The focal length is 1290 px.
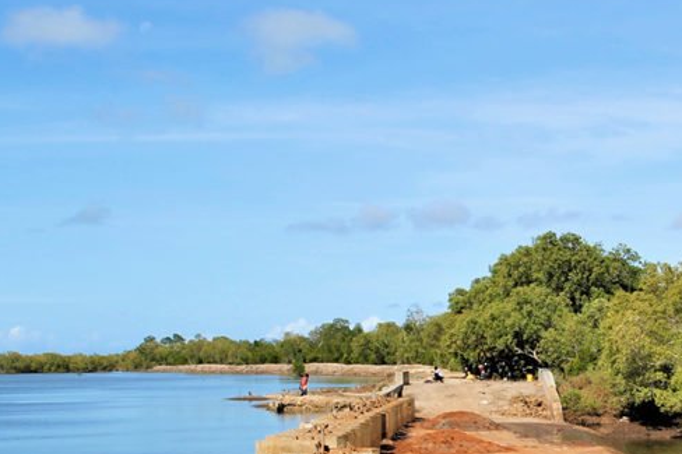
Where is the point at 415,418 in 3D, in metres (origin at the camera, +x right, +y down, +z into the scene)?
(2.73, 7.04, 47.08)

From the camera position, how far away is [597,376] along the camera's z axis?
5318 cm

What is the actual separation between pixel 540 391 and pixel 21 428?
2840cm

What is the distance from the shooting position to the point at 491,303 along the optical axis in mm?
76369

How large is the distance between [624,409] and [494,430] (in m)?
11.3

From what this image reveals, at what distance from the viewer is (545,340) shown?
68443 mm

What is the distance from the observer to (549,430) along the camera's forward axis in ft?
147

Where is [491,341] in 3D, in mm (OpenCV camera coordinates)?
(8501, 6506, 72562)

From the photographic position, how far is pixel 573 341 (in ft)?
213

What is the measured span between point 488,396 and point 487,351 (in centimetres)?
1705

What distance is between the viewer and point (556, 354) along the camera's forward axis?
2624 inches

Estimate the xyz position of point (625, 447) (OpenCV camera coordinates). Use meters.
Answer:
(9.53, 7.43, 42.23)

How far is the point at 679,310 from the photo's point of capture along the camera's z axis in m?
48.3

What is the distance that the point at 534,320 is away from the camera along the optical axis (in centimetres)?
7211

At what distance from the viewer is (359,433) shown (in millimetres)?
29082
